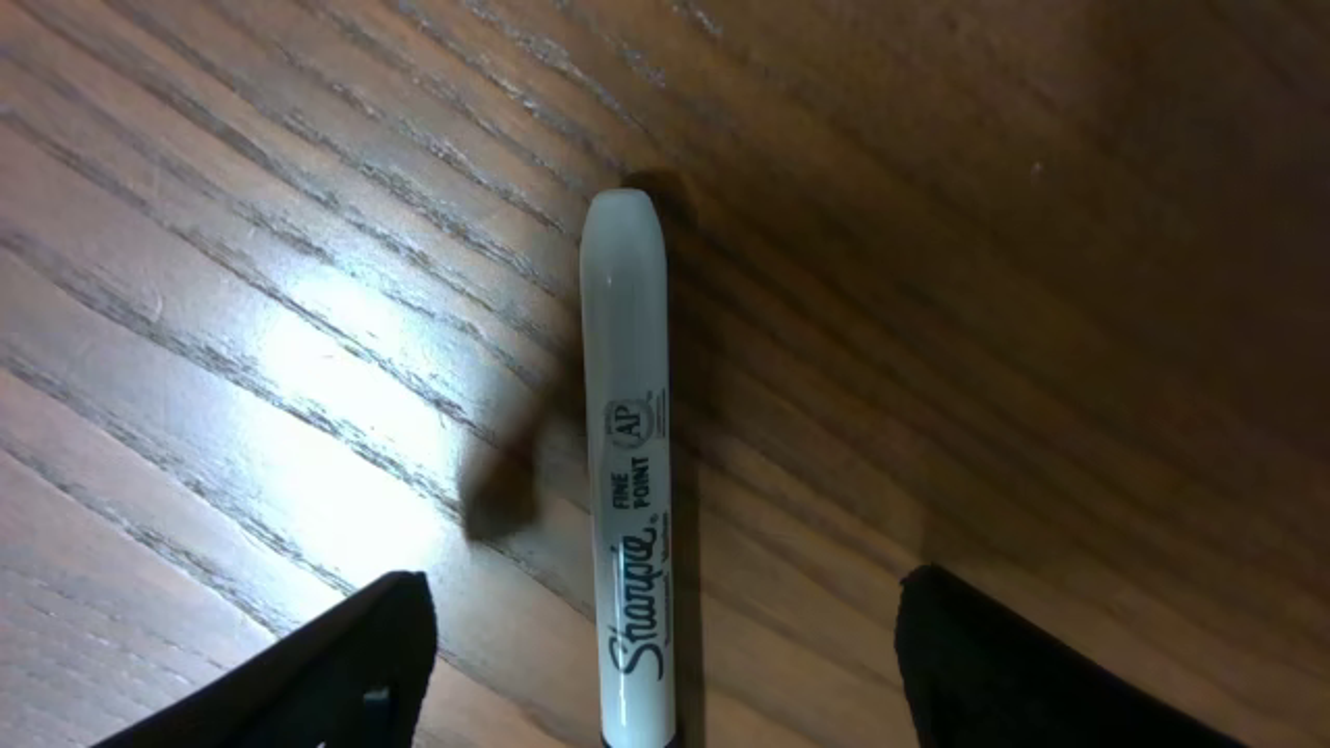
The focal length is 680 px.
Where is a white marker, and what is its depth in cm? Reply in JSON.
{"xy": [626, 343], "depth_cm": 8.7}
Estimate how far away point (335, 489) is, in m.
0.106
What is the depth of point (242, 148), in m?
0.088
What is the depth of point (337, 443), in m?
0.103
